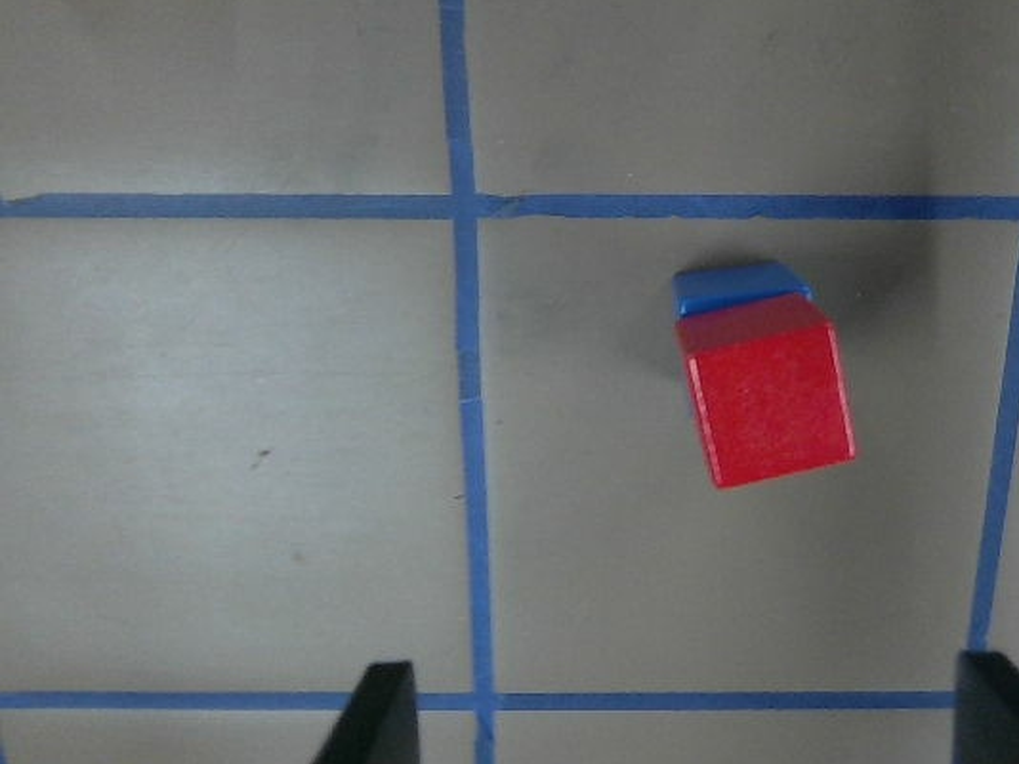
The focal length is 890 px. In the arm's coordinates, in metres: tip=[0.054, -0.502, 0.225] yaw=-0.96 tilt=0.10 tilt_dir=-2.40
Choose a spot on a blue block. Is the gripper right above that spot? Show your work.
Blue block: pixel (729, 287)
Where the gripper would land: (638, 382)
Offset right in the image ≈ 0.034 m
Offset up in the image ≈ 0.046 m
Image right, in the arm's axes = (cos(yaw), sin(yaw)) = (cos(-0.96), sin(-0.96)) = (0.574, -0.819)
Image up, in the arm's axes = (-sin(yaw), cos(yaw)) = (0.819, 0.574)
Move = offset right × image right + offset up × image up = 0.034 × (0.574, -0.819) + 0.046 × (0.819, 0.574) = (0.057, -0.001) m
Goal = tip + move = (0.054, -0.502) + (0.057, -0.001) = (0.111, -0.503) m
Length of the move = √(0.057² + (-0.001)²) = 0.057 m
Lined up (within 0.02 m)? 0.057 ≥ 0.02, so no
